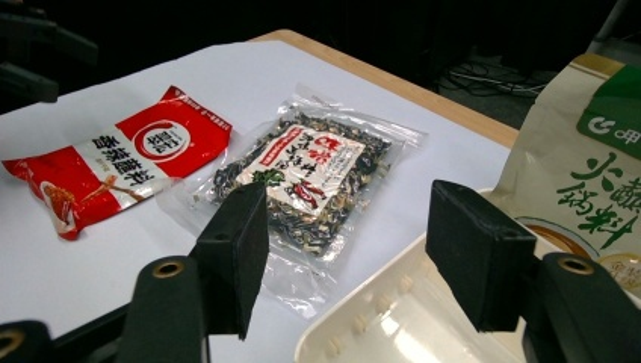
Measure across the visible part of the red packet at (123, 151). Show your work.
Physical size ≈ 20.7 cm
Endpoints: (41, 199), (202, 107)
Size in pixels = √((202 - 41)² + (199 - 107)²) = 185 px
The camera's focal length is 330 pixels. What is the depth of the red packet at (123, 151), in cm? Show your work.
Depth = focal length · physical size / size in pixels = 330 · 20.7 / 185 = 36.9 cm
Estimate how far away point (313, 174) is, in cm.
35.1
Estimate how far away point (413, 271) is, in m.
0.266
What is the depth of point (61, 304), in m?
0.272
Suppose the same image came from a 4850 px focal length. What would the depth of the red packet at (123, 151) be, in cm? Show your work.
Depth = focal length · physical size / size in pixels = 4850 · 20.7 / 185 = 542.7 cm
